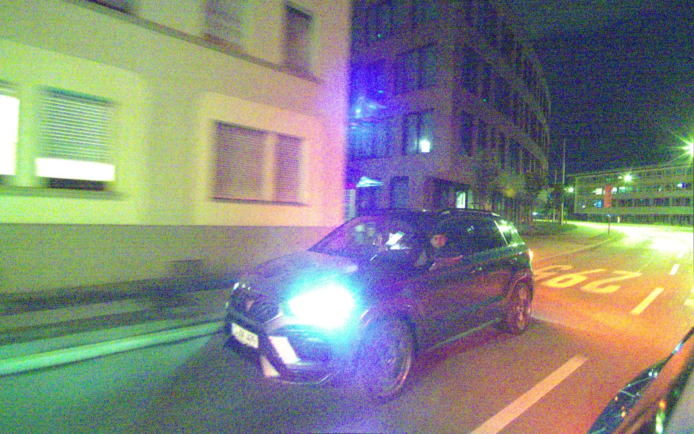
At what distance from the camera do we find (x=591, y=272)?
9549 millimetres

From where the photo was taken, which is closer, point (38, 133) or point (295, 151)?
point (38, 133)

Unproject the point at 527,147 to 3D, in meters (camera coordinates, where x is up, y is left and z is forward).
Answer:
(6.21, -18.19, 35.22)

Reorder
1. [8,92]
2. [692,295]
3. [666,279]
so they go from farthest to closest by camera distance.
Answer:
1. [666,279]
2. [692,295]
3. [8,92]

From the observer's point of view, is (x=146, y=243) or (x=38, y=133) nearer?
(x=38, y=133)

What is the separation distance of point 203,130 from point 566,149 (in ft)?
148

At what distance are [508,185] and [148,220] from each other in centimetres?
2908

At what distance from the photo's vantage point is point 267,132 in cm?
861

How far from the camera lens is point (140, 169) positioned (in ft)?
22.1

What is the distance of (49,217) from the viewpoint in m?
5.88

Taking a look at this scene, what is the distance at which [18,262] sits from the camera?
5.58 meters

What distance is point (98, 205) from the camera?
630 cm

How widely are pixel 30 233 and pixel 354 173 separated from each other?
23.2 m

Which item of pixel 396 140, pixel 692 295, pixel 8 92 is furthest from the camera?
pixel 396 140

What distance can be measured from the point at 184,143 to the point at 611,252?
1640 cm

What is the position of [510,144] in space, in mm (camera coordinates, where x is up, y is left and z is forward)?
(5536, -14075, 30080)

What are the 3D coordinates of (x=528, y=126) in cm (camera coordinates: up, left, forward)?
(826, -1843, 3545)

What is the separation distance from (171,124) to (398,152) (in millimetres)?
19488

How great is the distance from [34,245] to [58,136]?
5.90 feet

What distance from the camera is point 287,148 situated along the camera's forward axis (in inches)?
354

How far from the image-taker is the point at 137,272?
665cm

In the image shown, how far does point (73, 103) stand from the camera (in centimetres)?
623
